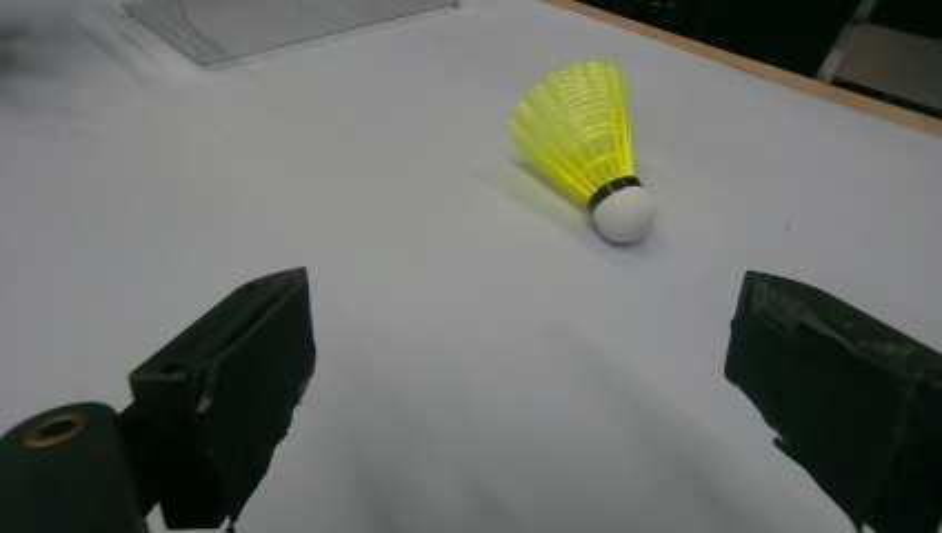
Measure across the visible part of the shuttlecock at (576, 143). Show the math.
True span ≈ 7.4 cm
Endpoints: (560, 69), (593, 220)
Span in the image = √((593 - 560)² + (220 - 69)²) = 155 px
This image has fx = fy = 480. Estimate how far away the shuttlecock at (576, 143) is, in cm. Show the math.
Depth = focal length · true span / span in the image = 480 · 7.4 / 155 = 22.9 cm
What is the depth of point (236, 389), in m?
0.07
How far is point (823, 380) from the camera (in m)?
0.07
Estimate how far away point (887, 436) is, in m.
0.06
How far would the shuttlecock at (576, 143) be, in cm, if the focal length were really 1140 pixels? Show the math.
Depth = focal length · true span / span in the image = 1140 · 7.4 / 155 = 54.4 cm
